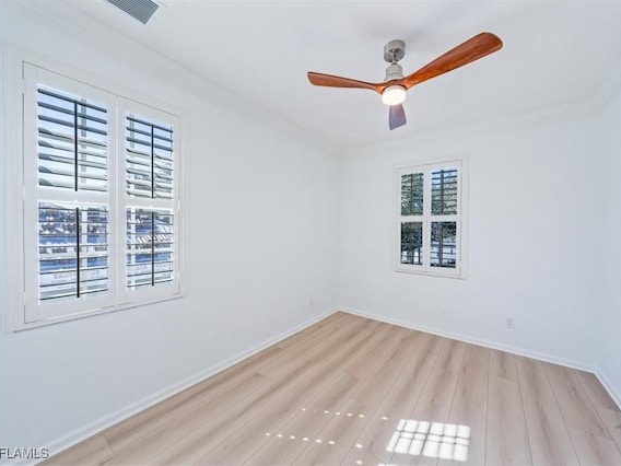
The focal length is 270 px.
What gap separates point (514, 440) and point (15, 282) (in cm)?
310

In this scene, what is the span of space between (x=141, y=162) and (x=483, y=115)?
10.8 feet

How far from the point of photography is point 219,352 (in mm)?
2561

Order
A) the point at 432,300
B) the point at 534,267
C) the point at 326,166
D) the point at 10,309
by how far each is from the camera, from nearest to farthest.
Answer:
the point at 10,309 → the point at 534,267 → the point at 432,300 → the point at 326,166

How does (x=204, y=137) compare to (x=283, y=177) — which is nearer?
(x=204, y=137)

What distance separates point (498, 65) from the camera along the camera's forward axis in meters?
1.95

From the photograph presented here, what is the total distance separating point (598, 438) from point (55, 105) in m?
3.97

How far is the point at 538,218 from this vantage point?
2717mm

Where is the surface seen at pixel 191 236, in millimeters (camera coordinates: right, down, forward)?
(-1005, 32, 2338)

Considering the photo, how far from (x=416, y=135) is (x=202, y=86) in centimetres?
254

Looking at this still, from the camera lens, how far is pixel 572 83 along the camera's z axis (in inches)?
84.7

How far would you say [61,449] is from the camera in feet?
5.50

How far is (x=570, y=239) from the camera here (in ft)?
8.39

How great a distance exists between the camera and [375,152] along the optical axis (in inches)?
155

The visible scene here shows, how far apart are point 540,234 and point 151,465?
12.4 feet

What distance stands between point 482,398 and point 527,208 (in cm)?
199

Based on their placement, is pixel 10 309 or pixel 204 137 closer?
pixel 10 309

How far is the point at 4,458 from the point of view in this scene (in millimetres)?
1509

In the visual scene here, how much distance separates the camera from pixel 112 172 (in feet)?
6.07

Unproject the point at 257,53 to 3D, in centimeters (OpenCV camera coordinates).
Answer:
(-38, -131, 196)

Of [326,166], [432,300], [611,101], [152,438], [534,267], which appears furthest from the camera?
[326,166]

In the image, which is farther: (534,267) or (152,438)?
(534,267)

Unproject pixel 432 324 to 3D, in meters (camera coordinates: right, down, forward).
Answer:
(1.60, 1.19, 3.41)
